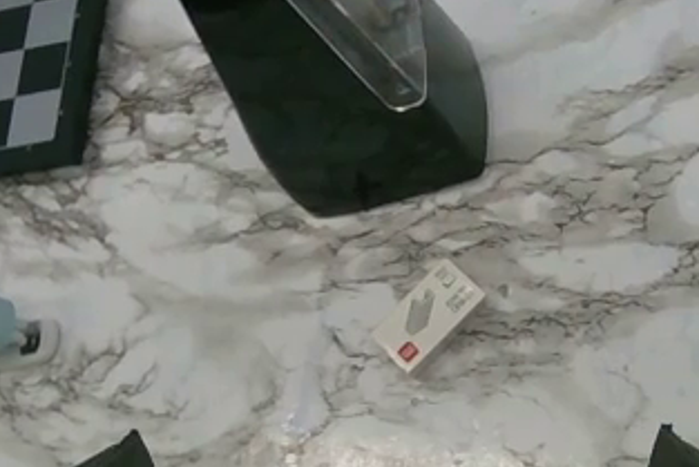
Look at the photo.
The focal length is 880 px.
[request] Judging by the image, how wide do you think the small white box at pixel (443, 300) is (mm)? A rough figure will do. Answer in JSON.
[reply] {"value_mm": 29}
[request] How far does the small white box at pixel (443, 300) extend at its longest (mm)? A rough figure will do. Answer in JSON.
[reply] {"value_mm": 53}
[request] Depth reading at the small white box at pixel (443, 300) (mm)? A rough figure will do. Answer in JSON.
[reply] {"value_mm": 430}
